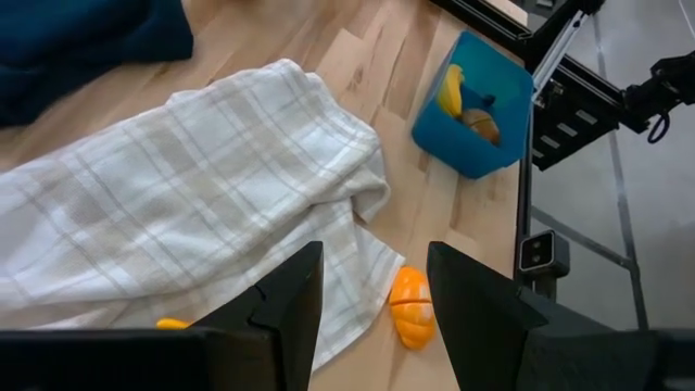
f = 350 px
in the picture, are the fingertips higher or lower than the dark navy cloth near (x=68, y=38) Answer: lower
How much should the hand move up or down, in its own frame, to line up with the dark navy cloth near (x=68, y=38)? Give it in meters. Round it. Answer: 0.08 meters up
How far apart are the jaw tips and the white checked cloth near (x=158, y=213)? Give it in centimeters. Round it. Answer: around 23 centimeters
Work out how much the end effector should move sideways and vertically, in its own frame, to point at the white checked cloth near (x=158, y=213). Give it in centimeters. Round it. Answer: 16 centimeters left / 5 centimeters down
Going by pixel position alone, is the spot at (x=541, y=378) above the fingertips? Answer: no
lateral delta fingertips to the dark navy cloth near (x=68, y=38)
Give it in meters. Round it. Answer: 0.25 meters left
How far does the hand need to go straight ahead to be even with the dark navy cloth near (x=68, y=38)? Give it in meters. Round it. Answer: around 0.23 meters
